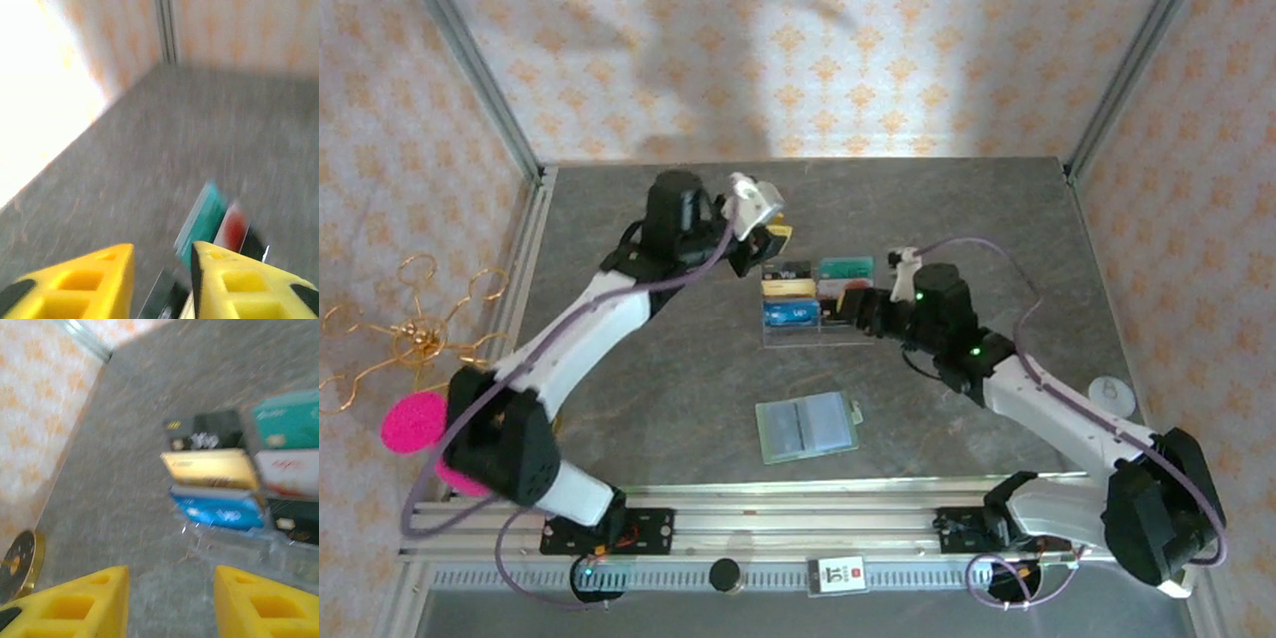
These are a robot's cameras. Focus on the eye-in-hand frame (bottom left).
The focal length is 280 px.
Q: Is pixel (23, 567) nearer than 29 centimetres to the camera or not?
Options: Yes | No
A: No
Q: Which one is closer to the lens, the blue card at (218, 509) or pixel (94, 369), in this image?
Options: the blue card at (218, 509) | pixel (94, 369)
A: the blue card at (218, 509)
Q: How far into the scene is the gold card at (211, 467), counting from the camera?
Options: 39 centimetres | 23 centimetres
A: 23 centimetres
Q: Camera-to-pixel (94, 527) range?
Options: 27 centimetres | 47 centimetres
A: 47 centimetres
